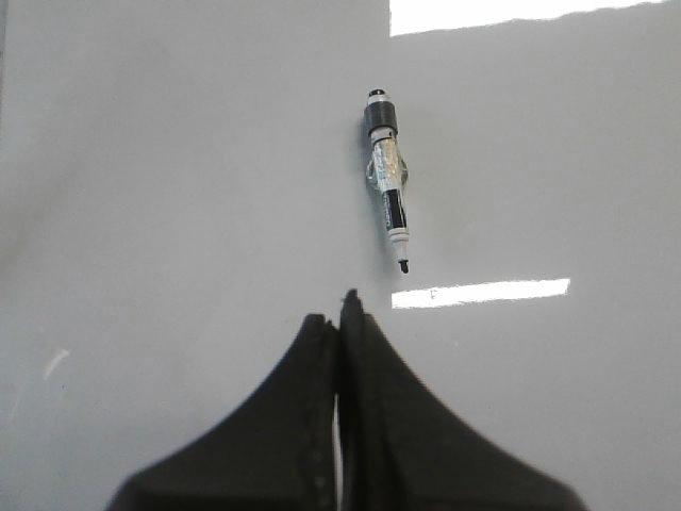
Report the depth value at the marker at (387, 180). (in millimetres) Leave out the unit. 368
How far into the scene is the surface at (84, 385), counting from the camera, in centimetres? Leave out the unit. 36.9
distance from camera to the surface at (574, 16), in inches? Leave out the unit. 16.4
